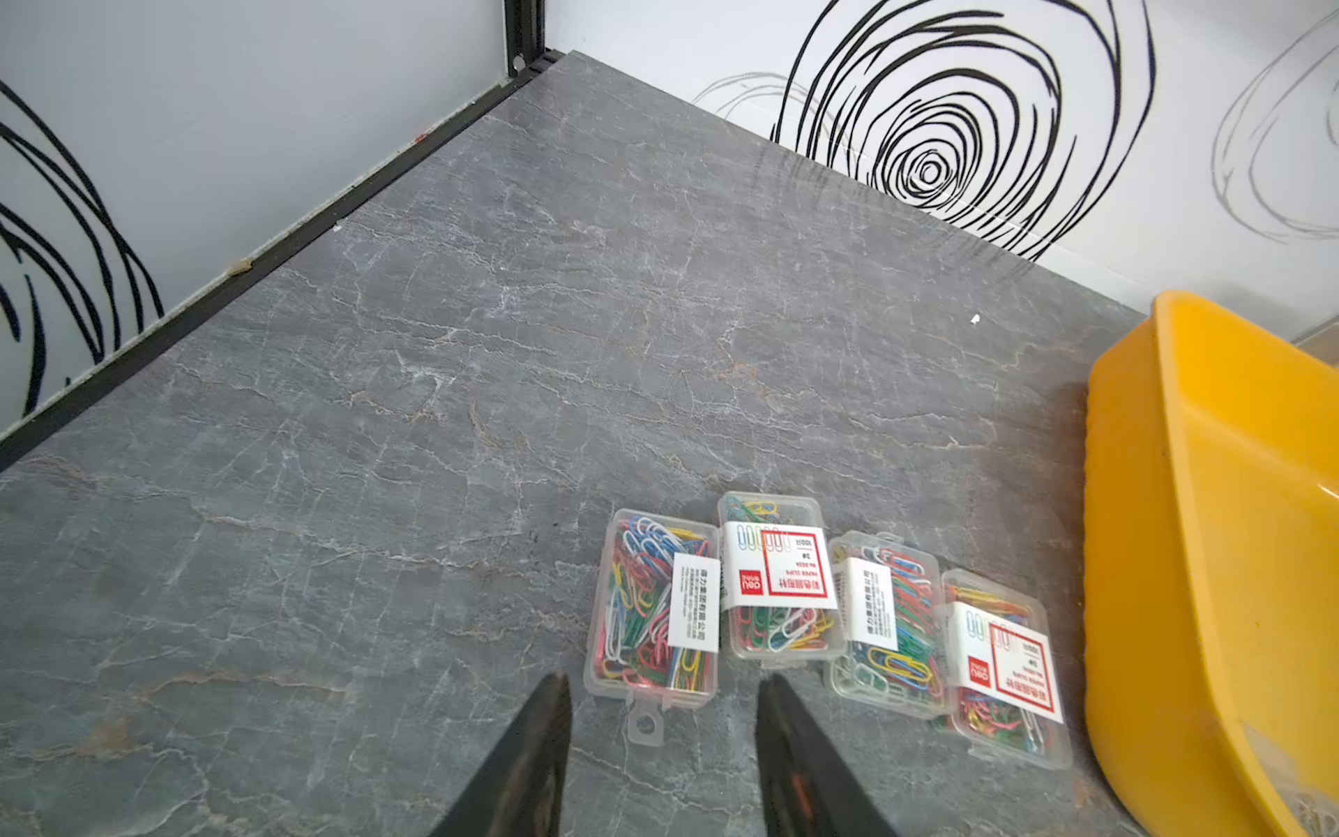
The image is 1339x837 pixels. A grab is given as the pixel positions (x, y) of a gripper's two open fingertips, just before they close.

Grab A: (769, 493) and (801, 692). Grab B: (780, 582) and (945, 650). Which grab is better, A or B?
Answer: A

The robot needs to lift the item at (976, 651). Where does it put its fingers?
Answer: [[808, 695], [855, 525]]

